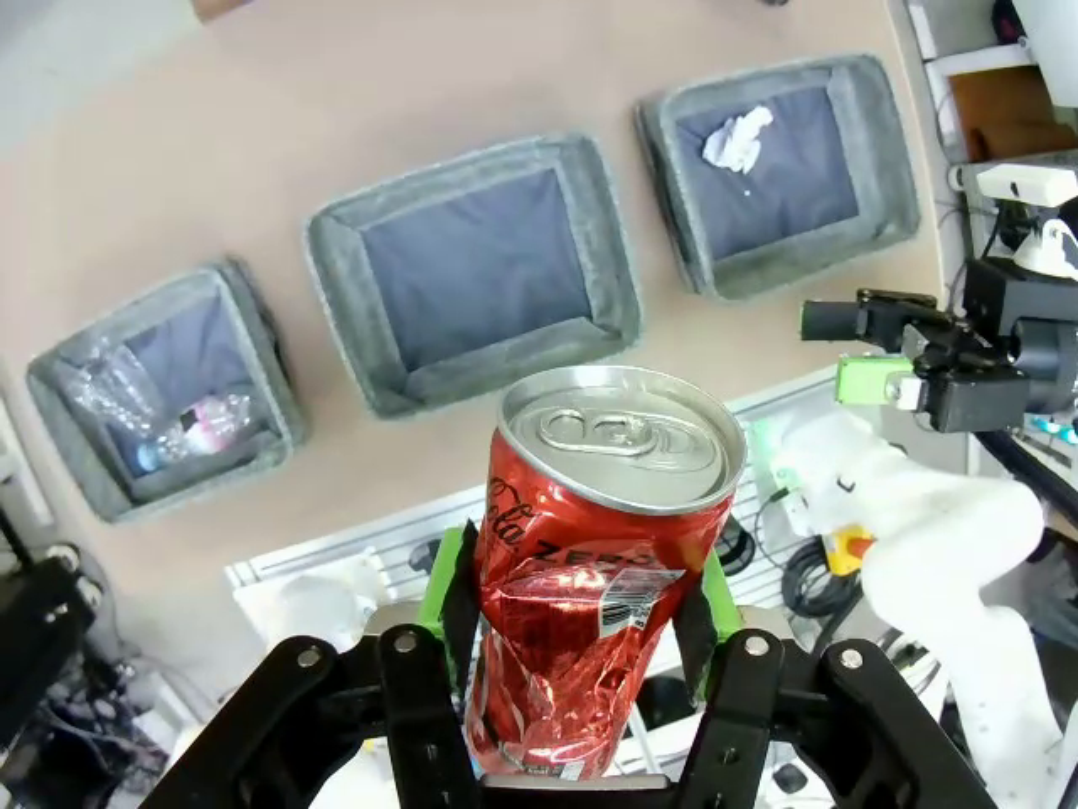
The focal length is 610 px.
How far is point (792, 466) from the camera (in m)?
0.851
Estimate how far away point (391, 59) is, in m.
0.532
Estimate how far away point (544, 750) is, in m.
0.140
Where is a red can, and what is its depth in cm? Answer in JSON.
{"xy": [615, 462], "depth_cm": 11.4}
